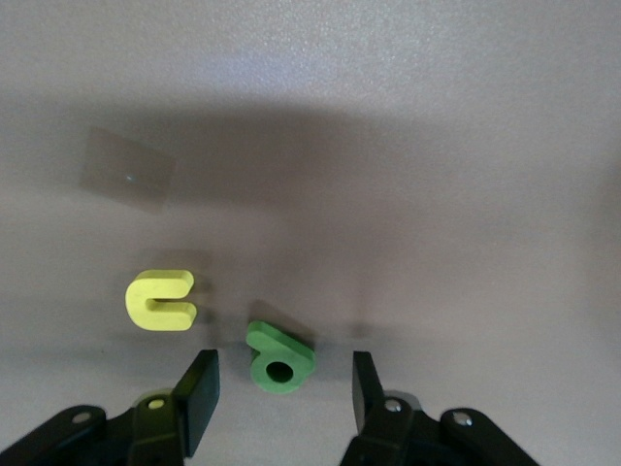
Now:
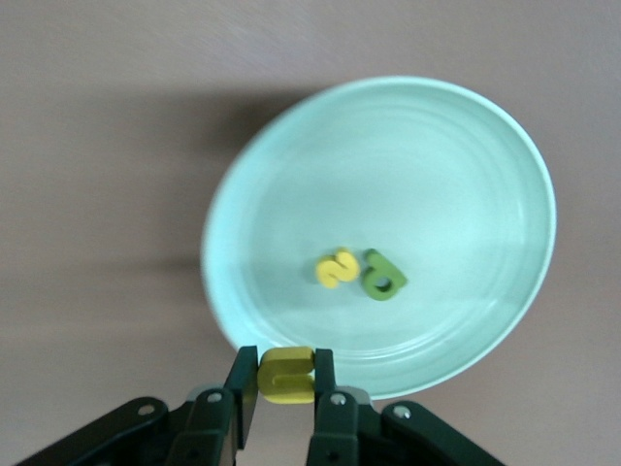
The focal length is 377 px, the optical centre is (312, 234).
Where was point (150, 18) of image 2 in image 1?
out of view
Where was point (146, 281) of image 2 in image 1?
[567, 196]
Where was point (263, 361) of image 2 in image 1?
on the gripper
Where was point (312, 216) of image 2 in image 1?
out of view
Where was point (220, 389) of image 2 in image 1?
on the gripper
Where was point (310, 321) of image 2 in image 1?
out of view
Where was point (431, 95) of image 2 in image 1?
out of view
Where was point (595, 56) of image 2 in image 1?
out of view
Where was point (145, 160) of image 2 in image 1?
out of view
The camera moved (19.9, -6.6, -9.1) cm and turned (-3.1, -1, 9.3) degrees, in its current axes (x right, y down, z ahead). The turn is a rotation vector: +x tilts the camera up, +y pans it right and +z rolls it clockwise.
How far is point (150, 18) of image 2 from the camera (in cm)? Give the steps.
Match in image 1: out of view, so can't triangulate
Depth by eye: about 17.8 cm
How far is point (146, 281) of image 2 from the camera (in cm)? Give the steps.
Match in image 1: (567, 196)
Lens distortion: small
Corrected for the turn = (567, 196) rotated by (3.1, 1, -9.3) degrees = (568, 132)
Parallax in x = 568 - 146 = 422 px
Pixels from centre = 568 - 312 = 256 px
Depth = (focal length * move right - pixels from centre * move ahead) / parallax = (377 * 19.9 - 256 * (-9.1)) / 422 = (7502.3 - (-2329.6)) / 422 = 9831.9 / 422 = 23.3 cm
